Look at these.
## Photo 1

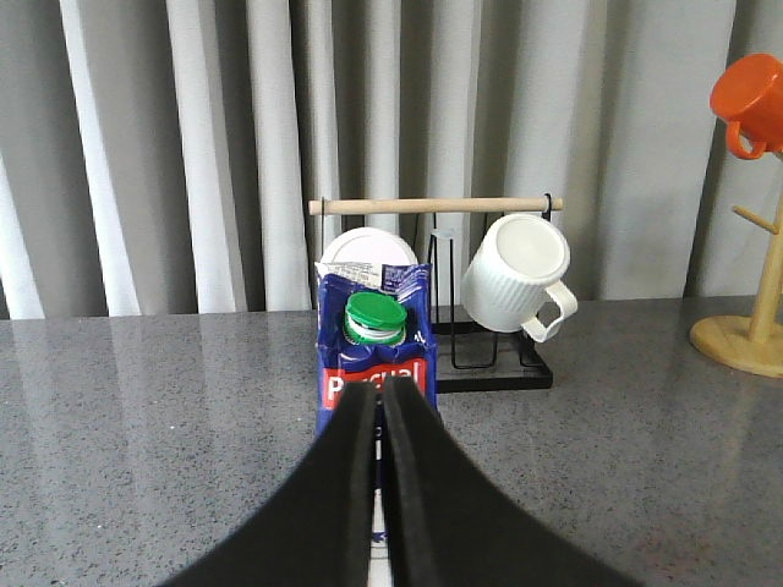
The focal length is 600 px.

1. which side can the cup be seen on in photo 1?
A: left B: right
B
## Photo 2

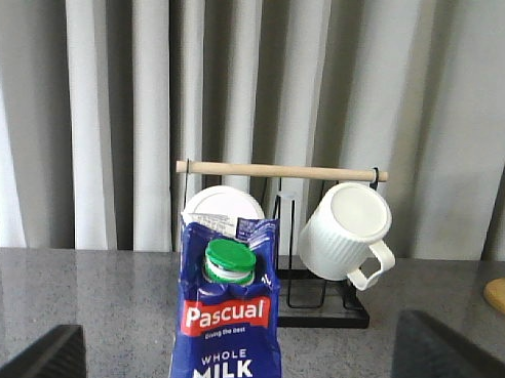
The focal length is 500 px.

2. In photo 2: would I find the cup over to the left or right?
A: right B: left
A
